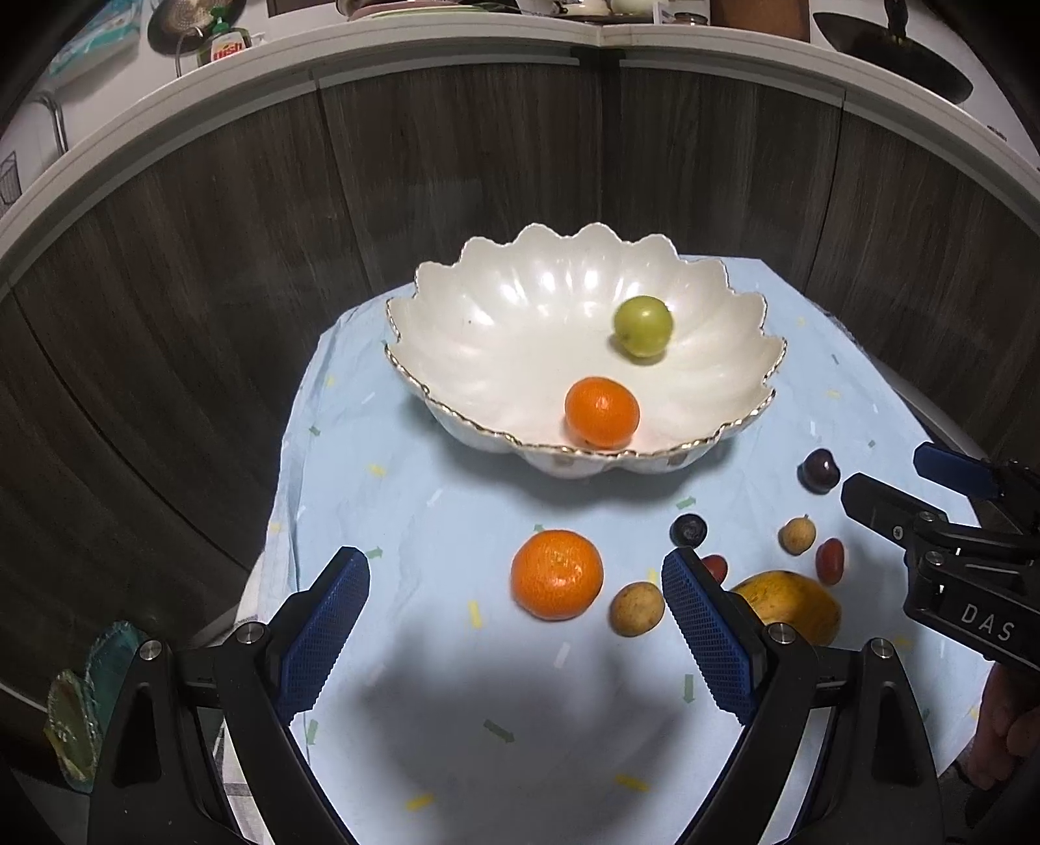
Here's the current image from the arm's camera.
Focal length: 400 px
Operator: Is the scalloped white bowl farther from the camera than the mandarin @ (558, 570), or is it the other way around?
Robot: The scalloped white bowl
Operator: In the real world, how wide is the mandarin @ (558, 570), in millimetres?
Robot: 44 millimeters
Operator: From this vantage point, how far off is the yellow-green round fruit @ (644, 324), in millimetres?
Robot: 284 millimeters
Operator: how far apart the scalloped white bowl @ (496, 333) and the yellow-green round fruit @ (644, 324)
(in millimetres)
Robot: 126 millimeters
